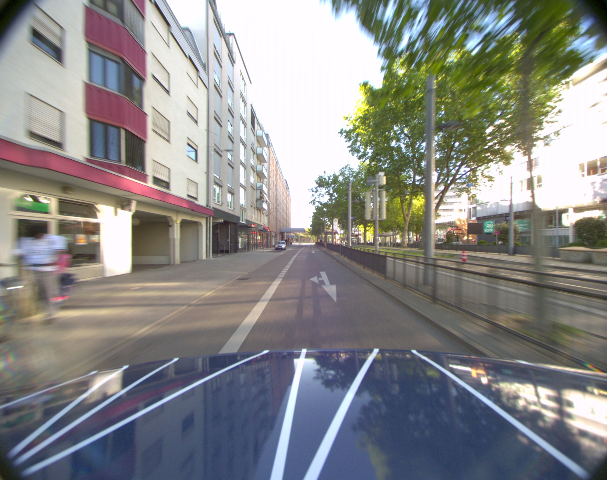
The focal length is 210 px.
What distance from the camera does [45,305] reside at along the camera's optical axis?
152 inches

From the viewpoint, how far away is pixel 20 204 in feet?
19.8

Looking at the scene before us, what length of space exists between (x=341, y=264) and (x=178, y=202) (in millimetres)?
9723

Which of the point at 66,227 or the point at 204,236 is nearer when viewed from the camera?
the point at 66,227

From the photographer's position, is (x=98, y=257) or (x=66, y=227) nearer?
(x=66, y=227)

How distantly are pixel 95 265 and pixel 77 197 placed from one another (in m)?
2.65

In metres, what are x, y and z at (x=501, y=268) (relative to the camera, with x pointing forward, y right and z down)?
(12.00, 11.05, 1.43)

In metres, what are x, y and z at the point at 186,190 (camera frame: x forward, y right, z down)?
(14.27, -7.90, -3.45)

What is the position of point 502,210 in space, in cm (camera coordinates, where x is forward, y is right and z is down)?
(4351, 4034, -645)

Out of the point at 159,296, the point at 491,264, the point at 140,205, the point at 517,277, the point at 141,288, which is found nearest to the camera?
the point at 159,296

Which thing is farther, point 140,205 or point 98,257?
point 140,205

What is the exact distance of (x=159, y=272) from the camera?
35.2 feet

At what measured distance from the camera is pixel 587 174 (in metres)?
31.7

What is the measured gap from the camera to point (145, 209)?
10.6 meters

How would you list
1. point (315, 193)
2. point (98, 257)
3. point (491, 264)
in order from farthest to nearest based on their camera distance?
point (315, 193) > point (491, 264) > point (98, 257)

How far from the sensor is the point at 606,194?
92.7 feet

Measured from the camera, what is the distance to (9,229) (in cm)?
580

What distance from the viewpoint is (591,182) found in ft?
97.8

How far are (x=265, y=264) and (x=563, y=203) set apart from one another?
47.3m

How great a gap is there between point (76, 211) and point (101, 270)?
325 cm

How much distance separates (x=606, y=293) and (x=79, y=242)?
17.1m

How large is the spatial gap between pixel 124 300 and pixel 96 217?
591 cm

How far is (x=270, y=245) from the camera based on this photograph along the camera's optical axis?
45.7 m
